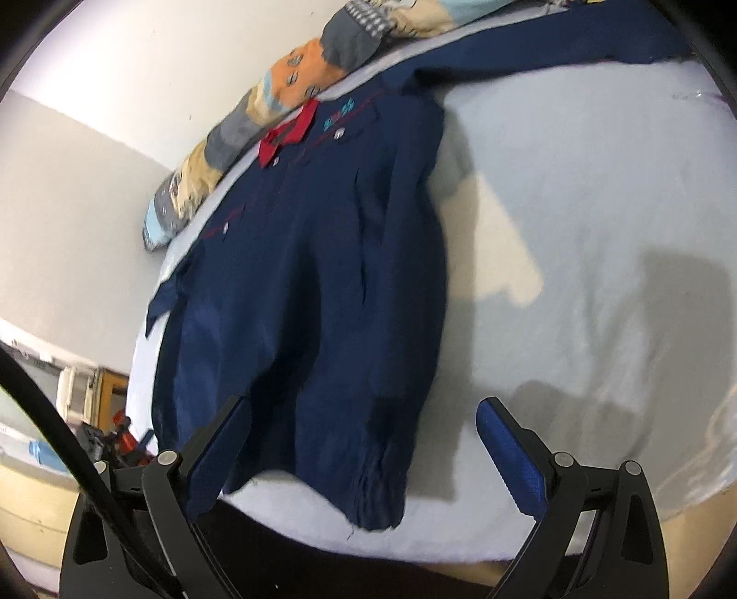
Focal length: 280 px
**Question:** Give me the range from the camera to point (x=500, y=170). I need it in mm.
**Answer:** Approximately 192mm

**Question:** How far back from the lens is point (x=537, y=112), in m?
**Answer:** Approximately 0.181m

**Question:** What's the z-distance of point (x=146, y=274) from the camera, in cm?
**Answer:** Approximately 94.4cm

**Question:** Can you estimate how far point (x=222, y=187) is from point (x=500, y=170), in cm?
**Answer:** Approximately 78.2cm

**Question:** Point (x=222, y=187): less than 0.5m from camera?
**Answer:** No

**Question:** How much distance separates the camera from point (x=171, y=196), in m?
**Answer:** Approximately 0.773m

